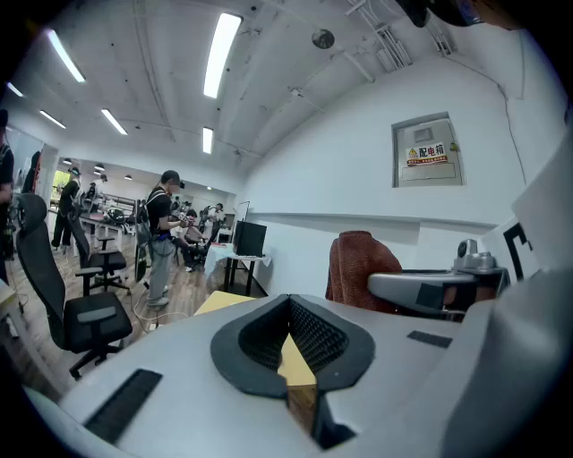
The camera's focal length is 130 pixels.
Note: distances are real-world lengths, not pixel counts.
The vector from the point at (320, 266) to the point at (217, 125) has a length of 3.85 meters.
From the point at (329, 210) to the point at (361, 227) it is 0.34 meters.
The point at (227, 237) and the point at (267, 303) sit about 5.04 meters from each other.
